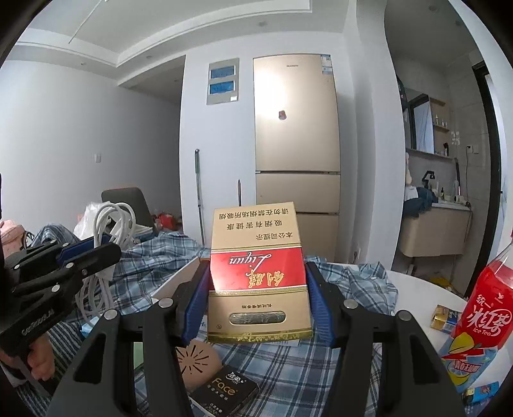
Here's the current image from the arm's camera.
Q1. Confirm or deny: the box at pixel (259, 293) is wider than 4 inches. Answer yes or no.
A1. no

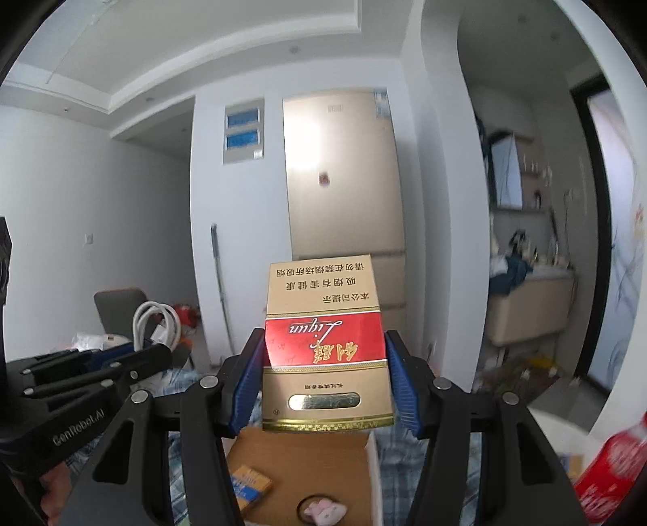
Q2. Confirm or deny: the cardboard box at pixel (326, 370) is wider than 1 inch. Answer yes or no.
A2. yes

